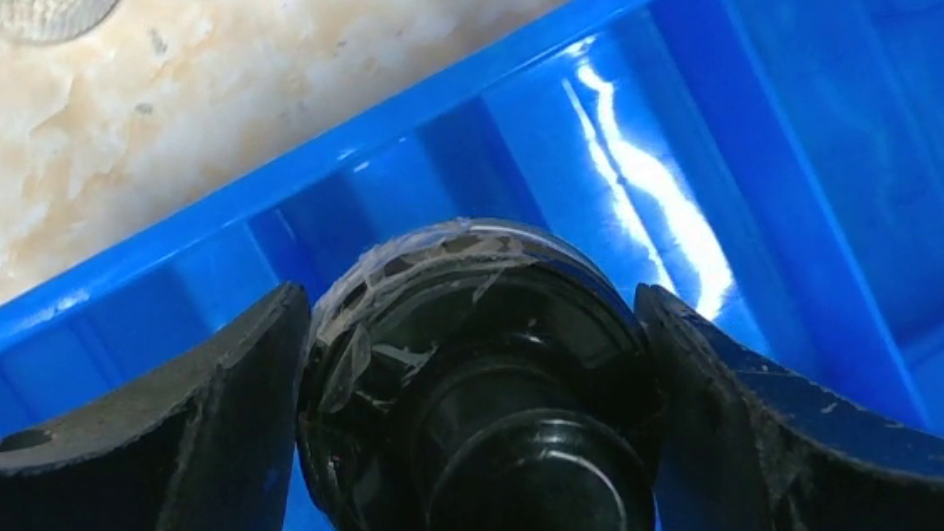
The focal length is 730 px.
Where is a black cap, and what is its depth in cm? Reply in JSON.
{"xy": [470, 427], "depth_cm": 9.4}
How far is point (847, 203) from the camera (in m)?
0.300
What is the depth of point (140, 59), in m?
0.270
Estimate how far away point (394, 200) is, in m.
0.278
